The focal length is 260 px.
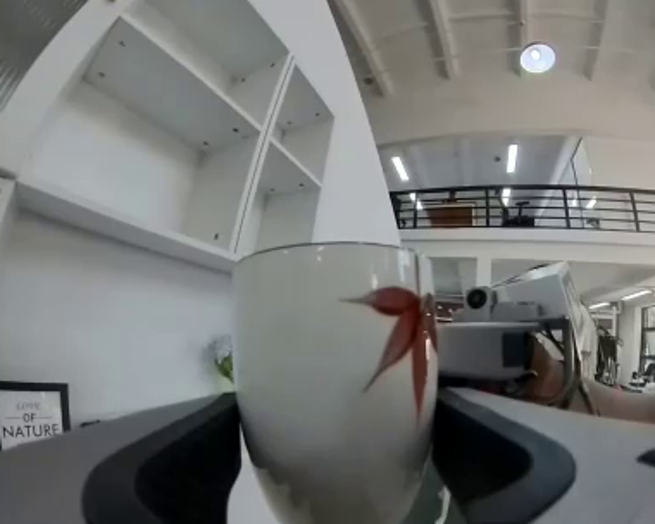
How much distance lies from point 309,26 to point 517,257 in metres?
4.203

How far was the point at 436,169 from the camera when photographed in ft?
19.590

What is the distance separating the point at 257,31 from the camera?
59.6 cm

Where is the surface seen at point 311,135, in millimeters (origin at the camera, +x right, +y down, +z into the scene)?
(-64, -481, 933)

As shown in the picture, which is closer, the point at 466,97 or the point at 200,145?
the point at 200,145

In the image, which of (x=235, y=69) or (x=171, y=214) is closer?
(x=171, y=214)

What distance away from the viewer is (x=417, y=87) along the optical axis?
5.105 meters

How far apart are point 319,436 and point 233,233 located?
528 mm

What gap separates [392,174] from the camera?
6.047 metres

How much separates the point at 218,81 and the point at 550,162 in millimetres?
7121

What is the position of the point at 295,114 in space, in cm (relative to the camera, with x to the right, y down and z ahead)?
(-12.4, -55.9, 91.2)

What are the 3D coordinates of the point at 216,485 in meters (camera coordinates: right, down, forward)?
(-0.043, 0.083, 0.075)

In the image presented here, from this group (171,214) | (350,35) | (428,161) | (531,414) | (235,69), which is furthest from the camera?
(428,161)

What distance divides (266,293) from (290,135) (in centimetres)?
105.6

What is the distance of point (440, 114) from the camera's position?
4.800 m

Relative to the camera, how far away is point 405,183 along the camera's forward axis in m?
6.230

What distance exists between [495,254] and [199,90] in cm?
448.6

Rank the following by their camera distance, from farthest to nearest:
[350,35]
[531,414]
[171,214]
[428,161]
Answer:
1. [428,161]
2. [350,35]
3. [171,214]
4. [531,414]

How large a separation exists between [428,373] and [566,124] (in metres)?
6.384

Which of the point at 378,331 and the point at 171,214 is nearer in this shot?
the point at 378,331

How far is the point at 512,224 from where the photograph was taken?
4.006m

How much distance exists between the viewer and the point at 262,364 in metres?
0.084

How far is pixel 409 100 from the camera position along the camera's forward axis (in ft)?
16.926
